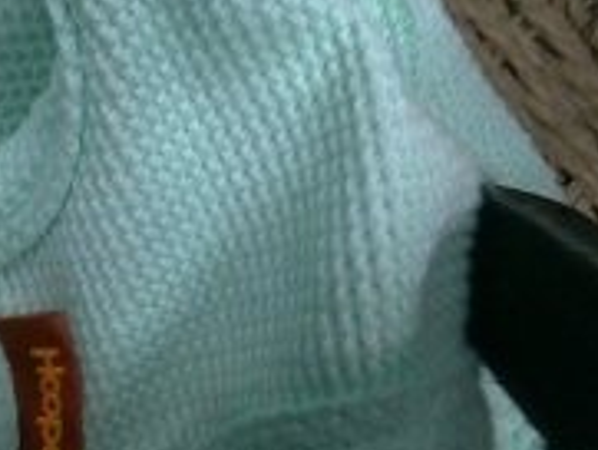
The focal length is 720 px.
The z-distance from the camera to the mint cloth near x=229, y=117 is 8 cm.
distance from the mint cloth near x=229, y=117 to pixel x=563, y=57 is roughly 8 cm
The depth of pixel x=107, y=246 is 8 cm.
